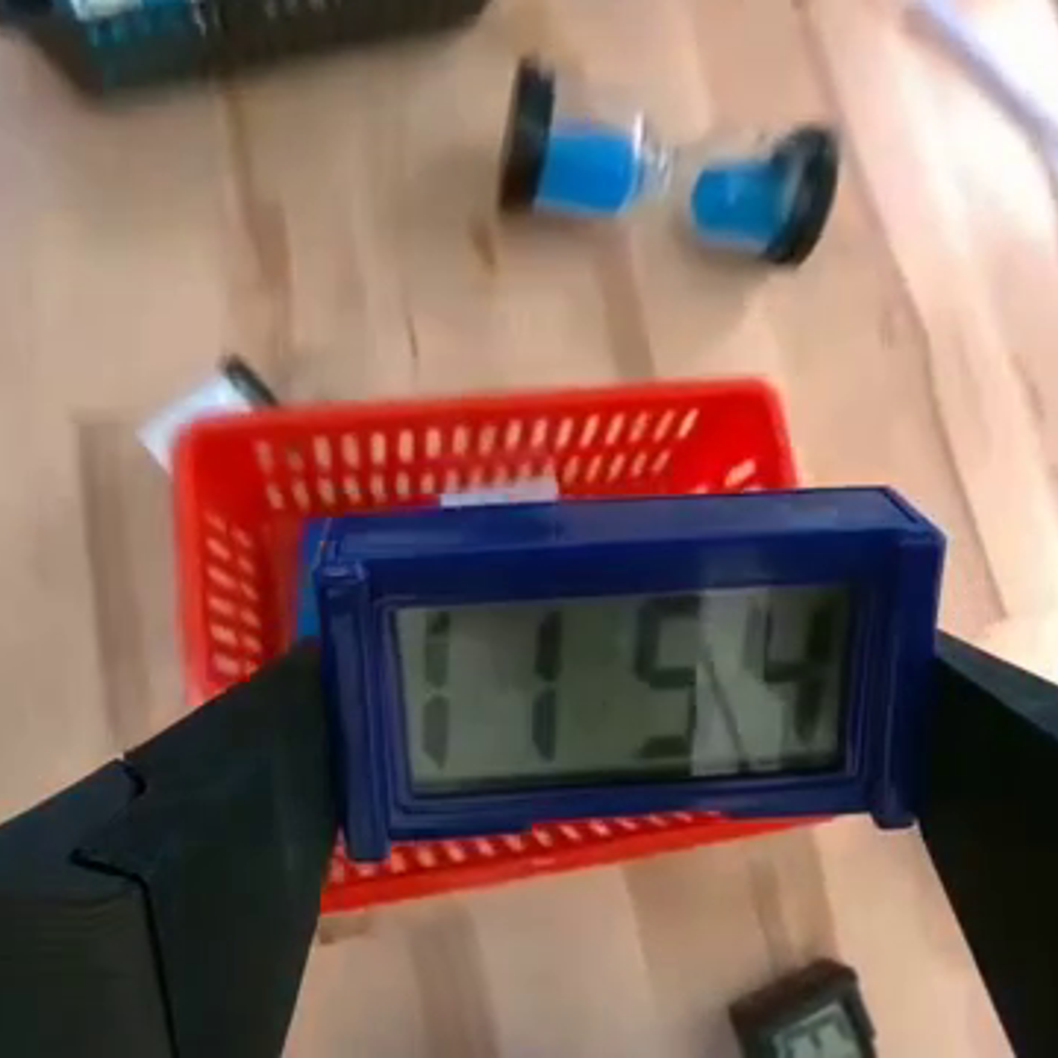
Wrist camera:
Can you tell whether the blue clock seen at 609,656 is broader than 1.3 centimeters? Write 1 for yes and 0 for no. 1
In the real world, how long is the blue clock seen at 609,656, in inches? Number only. 2.3
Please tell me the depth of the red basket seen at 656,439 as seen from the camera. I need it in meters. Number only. 0.266
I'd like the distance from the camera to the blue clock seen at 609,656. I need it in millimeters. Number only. 95
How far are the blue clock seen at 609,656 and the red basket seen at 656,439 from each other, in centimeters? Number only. 17.6
